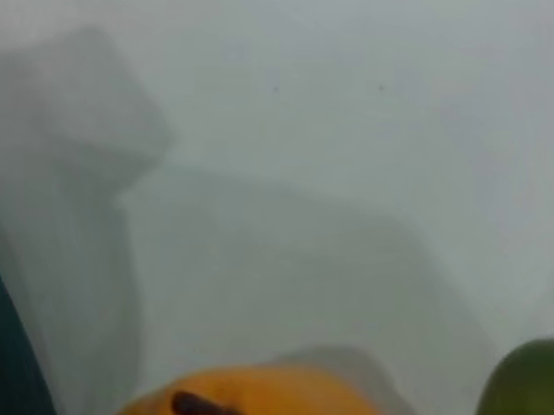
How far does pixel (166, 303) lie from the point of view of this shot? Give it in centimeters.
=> 29.2
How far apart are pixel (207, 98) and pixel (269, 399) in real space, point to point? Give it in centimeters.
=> 13.5
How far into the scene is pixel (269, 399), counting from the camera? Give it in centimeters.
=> 20.2
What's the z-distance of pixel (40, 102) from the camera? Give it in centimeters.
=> 32.7
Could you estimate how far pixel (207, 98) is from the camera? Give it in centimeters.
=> 31.7
